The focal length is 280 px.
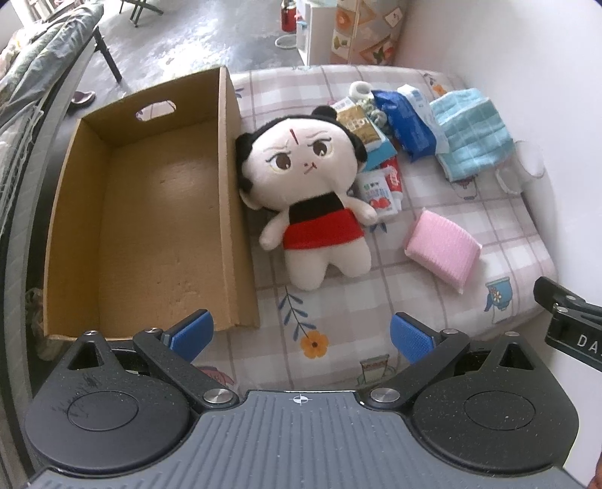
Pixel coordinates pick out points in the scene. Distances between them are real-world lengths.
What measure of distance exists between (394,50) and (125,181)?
0.822 metres

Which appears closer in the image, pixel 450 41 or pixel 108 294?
pixel 108 294

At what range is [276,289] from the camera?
14.36 inches

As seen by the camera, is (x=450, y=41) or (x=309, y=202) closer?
(x=309, y=202)

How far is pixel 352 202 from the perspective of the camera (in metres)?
0.319

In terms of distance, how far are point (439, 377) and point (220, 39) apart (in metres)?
1.604

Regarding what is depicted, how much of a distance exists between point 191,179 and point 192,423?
1.354ft

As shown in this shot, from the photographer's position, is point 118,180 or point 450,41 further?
point 450,41

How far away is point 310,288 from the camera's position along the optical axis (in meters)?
0.342

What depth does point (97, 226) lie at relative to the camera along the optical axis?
1.221 ft

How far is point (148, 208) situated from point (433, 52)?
2.504 feet

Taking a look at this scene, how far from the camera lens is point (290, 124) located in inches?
12.35

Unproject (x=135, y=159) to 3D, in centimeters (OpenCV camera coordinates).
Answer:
(-29.4, -15.8, 42.0)

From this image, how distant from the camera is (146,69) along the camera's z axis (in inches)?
41.65

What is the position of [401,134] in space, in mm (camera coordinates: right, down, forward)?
(154, -178, 394)

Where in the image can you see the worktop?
(444, 301)

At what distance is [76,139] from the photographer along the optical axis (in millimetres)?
318

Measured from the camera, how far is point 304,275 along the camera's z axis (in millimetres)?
332
